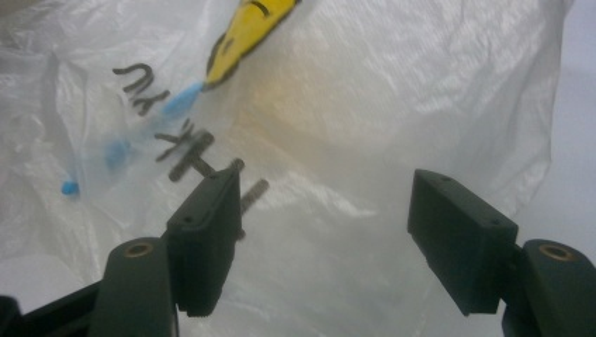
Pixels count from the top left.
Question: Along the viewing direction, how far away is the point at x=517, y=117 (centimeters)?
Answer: 19.9 cm.

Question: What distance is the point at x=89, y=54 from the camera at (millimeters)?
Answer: 266 mm.

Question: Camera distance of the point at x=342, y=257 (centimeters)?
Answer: 16.7 cm.

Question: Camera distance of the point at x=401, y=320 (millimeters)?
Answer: 152 mm.

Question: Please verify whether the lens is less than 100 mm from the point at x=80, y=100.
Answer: No.

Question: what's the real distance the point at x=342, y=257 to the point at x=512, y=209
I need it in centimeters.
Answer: 10.4 cm.

